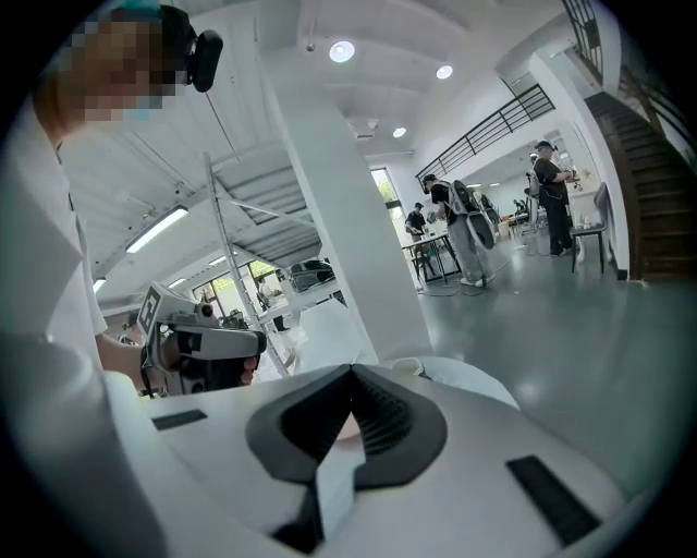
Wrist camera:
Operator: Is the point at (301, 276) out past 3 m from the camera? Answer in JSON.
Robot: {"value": false}
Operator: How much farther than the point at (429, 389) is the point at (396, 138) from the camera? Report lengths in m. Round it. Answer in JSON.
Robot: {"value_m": 4.8}
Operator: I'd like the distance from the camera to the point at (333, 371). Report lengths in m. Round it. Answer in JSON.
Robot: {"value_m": 0.1}
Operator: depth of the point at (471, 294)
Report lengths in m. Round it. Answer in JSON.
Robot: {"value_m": 1.8}
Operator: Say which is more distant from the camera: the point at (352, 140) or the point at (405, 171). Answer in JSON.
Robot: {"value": "point at (405, 171)"}
